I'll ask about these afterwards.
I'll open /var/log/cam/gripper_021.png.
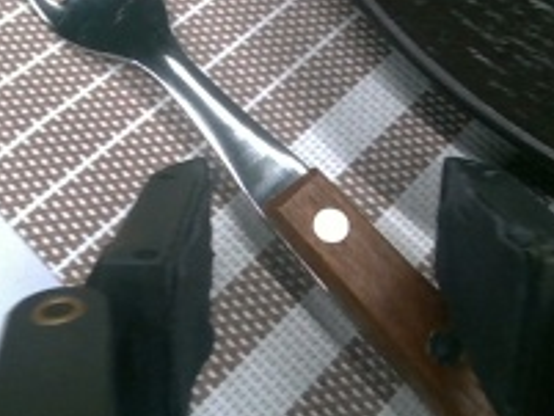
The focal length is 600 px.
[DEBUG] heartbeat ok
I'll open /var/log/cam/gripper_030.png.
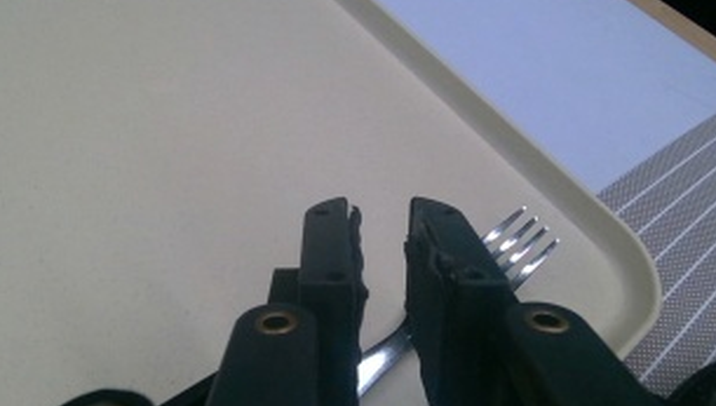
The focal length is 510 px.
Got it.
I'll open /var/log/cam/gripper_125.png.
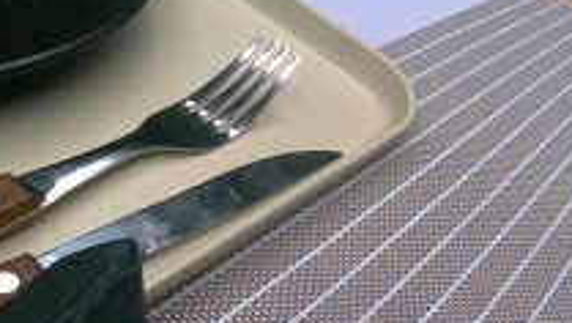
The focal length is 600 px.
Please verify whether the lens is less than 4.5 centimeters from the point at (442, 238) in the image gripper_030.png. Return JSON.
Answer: {"estimate": false}
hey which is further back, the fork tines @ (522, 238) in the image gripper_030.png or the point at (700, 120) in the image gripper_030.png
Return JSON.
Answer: {"estimate": "point at (700, 120) in the image gripper_030.png"}
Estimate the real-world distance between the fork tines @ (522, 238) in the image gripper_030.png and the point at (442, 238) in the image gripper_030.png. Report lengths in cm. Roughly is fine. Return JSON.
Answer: {"estimate_cm": 13}
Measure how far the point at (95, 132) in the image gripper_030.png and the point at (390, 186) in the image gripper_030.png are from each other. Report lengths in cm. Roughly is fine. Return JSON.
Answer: {"estimate_cm": 12}
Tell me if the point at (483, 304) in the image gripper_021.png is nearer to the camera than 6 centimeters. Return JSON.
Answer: {"estimate": false}
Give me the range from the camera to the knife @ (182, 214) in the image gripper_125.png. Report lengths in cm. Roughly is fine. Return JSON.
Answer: {"estimate_cm": 17}
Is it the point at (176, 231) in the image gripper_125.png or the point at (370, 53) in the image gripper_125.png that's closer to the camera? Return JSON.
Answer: {"estimate": "point at (176, 231) in the image gripper_125.png"}
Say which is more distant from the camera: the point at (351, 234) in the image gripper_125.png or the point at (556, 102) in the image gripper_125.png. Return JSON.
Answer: {"estimate": "point at (556, 102) in the image gripper_125.png"}
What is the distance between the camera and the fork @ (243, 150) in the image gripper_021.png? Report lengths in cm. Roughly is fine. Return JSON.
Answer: {"estimate_cm": 10}
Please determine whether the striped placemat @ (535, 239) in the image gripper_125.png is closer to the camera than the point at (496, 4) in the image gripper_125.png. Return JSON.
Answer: {"estimate": true}
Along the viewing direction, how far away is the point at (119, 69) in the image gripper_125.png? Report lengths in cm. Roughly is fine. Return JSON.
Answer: {"estimate_cm": 22}
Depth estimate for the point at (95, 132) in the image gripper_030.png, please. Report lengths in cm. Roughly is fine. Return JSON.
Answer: {"estimate_cm": 19}
